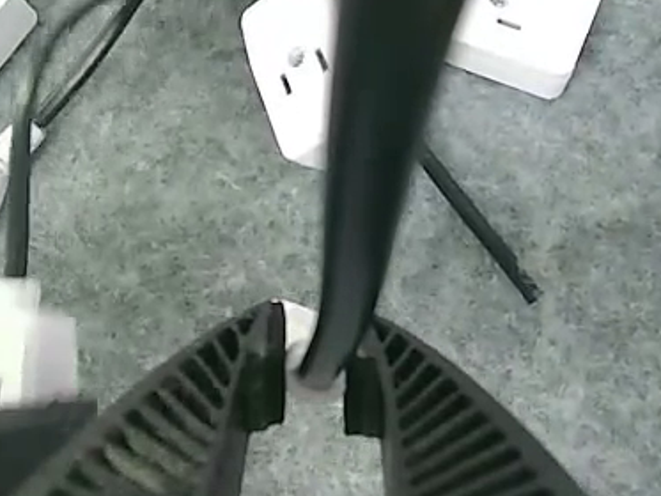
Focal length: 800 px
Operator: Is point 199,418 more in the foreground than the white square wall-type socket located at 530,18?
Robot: Yes
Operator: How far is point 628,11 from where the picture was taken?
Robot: About 0.224 meters
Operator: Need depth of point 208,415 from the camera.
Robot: About 0.105 meters
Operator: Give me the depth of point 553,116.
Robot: About 0.221 meters
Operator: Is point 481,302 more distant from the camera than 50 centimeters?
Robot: No
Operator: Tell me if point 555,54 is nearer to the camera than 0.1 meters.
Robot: No
